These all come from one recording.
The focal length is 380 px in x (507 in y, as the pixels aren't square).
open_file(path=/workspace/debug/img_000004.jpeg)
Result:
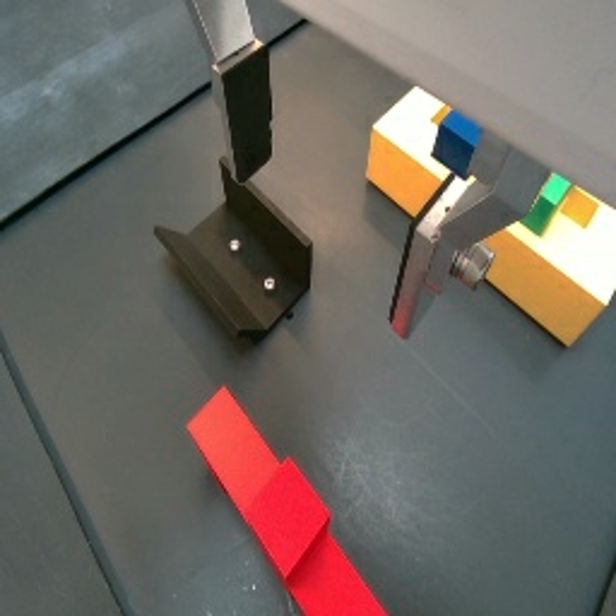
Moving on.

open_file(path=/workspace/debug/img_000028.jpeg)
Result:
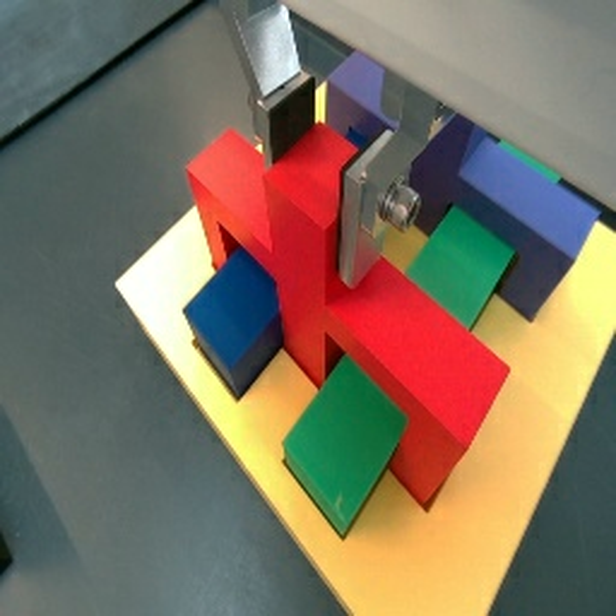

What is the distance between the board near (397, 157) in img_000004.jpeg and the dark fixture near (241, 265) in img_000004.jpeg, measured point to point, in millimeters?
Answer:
173 millimeters
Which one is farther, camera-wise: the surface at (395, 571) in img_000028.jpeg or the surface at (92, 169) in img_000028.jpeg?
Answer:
the surface at (92, 169) in img_000028.jpeg
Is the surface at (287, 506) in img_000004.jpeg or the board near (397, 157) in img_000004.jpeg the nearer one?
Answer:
the surface at (287, 506) in img_000004.jpeg
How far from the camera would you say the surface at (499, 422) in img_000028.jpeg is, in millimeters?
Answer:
189 millimeters
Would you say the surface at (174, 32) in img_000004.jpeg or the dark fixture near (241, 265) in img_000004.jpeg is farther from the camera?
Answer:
the surface at (174, 32) in img_000004.jpeg
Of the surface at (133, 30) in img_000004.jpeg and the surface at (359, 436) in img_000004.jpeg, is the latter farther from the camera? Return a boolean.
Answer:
false
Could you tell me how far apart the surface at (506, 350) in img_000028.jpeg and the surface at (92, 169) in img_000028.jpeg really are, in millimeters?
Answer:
350 millimeters
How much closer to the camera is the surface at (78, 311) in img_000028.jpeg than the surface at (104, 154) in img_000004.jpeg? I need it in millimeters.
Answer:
158 millimeters
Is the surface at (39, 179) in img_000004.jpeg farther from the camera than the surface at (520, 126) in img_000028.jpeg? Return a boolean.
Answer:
true
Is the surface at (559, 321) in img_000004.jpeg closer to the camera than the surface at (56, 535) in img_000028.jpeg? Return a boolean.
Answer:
false
